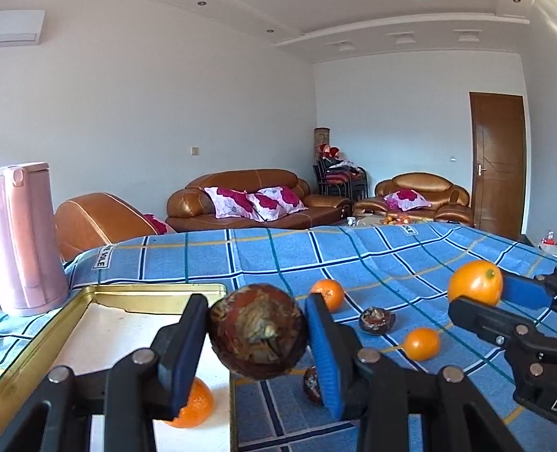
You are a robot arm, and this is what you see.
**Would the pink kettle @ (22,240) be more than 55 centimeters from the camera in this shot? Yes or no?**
No.

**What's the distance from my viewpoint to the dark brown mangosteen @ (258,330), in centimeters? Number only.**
9.9

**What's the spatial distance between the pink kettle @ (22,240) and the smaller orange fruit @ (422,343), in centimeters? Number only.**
47.7

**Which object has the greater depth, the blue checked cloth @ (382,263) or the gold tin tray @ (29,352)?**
blue checked cloth

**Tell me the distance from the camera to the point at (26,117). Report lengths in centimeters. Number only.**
152.3

